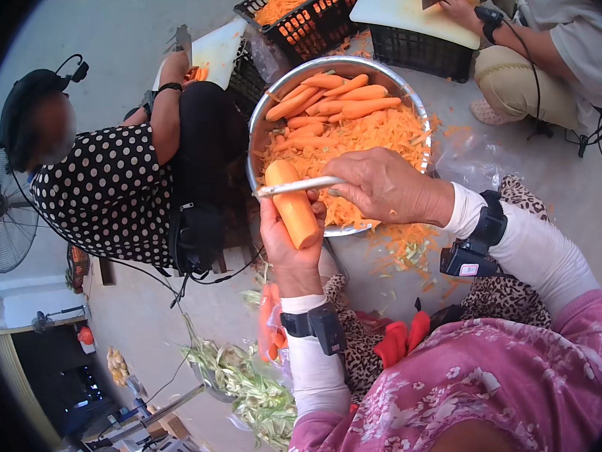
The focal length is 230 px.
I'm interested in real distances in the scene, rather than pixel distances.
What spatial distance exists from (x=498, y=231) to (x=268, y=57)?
860 millimetres

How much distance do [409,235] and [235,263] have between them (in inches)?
26.54

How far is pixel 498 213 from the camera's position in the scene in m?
0.171

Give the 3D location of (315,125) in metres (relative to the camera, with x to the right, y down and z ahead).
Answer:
(0.045, -0.334, 0.716)

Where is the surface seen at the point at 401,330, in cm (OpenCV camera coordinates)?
(21.8, 23.3, 43.9)

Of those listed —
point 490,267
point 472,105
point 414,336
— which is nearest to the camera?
point 490,267

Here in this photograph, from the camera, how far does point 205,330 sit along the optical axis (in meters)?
1.054

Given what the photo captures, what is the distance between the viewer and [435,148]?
59.8 cm

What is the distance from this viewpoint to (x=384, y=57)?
0.614 metres

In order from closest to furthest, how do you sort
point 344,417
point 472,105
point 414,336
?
point 344,417 < point 414,336 < point 472,105

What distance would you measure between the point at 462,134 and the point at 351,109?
14.43 inches

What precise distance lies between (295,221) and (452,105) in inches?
28.32

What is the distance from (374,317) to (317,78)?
800 mm

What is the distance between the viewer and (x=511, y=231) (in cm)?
16.4

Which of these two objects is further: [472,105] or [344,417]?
[472,105]

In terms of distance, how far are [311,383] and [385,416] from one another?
0.442 ft

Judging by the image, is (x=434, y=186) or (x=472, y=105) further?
(x=472, y=105)

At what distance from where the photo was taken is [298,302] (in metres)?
0.296

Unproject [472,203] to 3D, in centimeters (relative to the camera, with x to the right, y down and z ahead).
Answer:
(16.9, -2.2, 18.2)

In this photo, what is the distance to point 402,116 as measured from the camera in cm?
54.6

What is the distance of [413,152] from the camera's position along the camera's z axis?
0.517m

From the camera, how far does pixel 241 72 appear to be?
2.370ft

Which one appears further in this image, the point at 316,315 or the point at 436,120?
the point at 436,120
